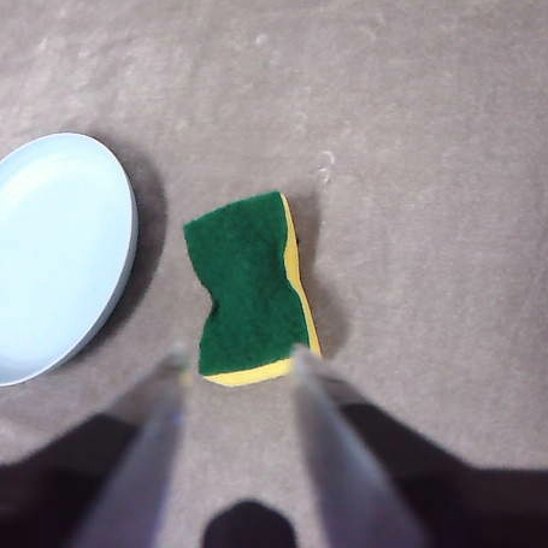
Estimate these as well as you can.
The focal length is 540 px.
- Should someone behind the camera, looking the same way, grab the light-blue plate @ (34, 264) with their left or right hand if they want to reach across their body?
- Right.
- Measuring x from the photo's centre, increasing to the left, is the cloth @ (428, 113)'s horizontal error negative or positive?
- Negative.
